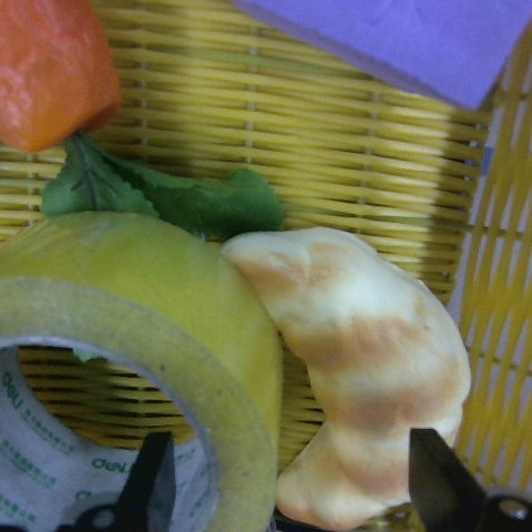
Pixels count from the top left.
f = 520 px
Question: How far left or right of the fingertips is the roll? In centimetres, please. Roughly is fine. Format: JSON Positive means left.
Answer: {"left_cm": 4}

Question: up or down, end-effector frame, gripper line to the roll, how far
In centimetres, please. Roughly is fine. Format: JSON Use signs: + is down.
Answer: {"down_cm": -6}

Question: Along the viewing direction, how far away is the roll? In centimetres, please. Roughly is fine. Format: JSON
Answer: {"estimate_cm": 12}

